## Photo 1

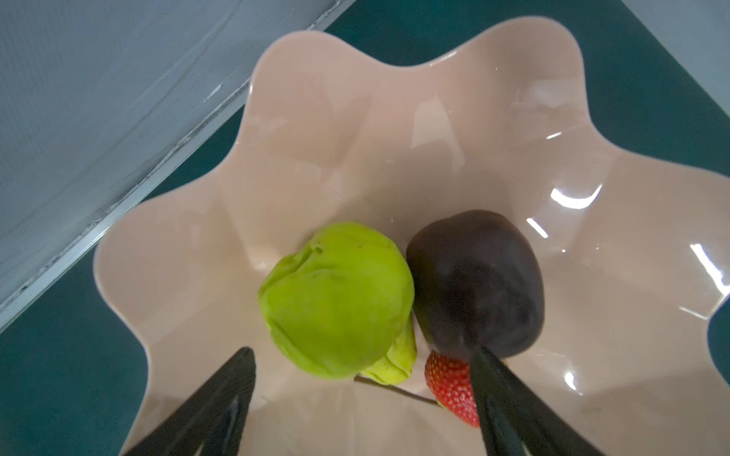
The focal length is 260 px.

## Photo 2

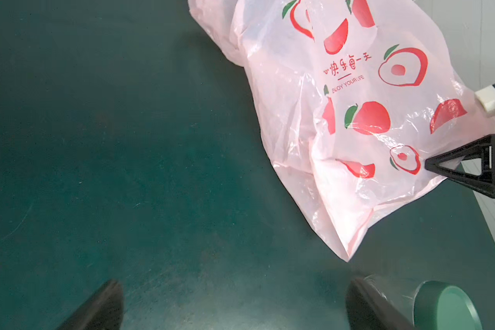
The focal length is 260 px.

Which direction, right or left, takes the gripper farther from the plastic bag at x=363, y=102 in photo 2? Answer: left
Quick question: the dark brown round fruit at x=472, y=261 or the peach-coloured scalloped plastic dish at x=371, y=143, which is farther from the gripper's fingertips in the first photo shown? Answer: peach-coloured scalloped plastic dish
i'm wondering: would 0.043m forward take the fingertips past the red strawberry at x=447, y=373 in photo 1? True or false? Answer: True
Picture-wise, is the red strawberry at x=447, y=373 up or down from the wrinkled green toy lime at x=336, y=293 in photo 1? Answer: down
